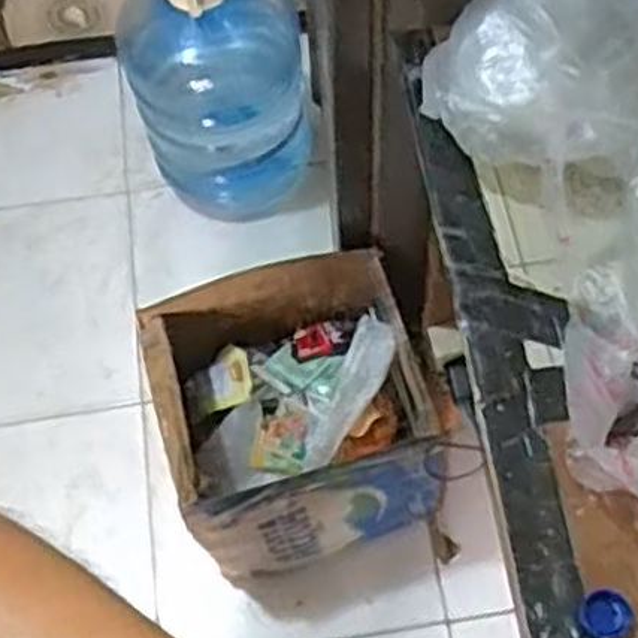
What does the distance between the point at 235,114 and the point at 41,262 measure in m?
0.45

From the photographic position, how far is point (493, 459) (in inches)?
28.29

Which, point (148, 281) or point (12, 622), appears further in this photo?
point (148, 281)

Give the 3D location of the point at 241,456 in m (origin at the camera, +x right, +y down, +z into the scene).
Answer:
(-0.100, 0.179, 1.312)

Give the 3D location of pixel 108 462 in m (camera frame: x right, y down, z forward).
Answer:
(-0.308, 0.210, 1.491)

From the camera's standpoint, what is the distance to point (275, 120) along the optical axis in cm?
153.5

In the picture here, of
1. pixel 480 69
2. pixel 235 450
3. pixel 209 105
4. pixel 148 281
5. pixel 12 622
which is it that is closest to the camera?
pixel 12 622

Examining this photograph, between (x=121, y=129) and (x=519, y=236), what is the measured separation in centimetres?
111.5

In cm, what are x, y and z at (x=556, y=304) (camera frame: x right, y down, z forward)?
(18.1, -1.1, 75.6)

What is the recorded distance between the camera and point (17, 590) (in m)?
0.34

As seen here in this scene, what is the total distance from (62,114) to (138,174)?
0.19m

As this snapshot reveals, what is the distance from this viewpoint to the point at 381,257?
1.28 meters

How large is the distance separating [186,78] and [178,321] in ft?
1.15

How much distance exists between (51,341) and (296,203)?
44.6 centimetres

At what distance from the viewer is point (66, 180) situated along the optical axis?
1.74 meters

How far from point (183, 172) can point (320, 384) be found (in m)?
0.45

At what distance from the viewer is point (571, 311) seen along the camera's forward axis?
2.421ft

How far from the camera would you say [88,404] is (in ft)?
5.08

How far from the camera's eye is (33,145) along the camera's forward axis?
1771 mm

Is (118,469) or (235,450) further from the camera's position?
(118,469)

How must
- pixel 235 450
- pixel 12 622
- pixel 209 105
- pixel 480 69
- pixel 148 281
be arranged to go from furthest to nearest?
pixel 148 281 > pixel 209 105 > pixel 235 450 > pixel 480 69 > pixel 12 622

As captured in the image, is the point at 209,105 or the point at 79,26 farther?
the point at 79,26

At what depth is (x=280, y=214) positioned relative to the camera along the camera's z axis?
5.350ft
